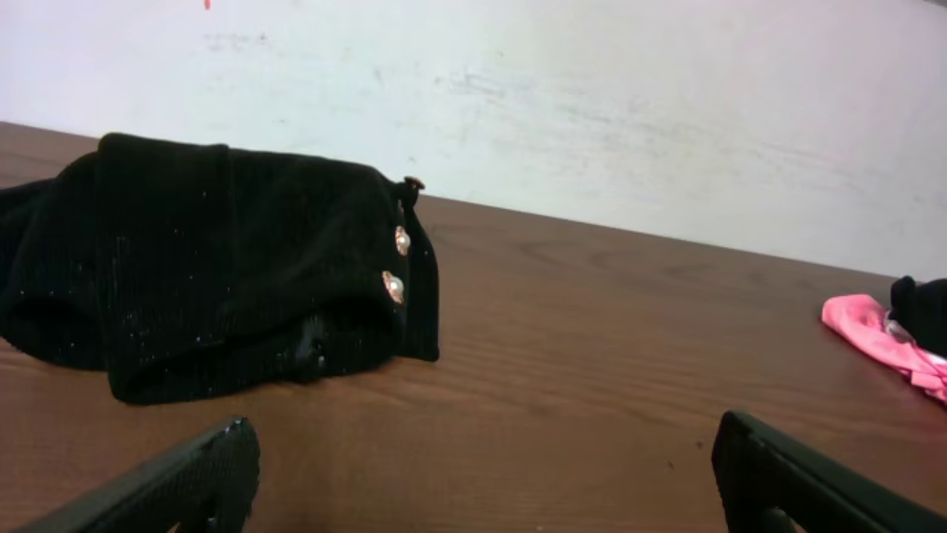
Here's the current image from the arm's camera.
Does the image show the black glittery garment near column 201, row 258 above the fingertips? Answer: yes
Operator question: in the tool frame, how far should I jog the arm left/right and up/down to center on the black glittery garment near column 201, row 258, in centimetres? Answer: left: 17.9; down: 6.0
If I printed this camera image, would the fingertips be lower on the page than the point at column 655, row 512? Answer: no
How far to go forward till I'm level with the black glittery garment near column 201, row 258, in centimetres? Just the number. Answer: 21.1
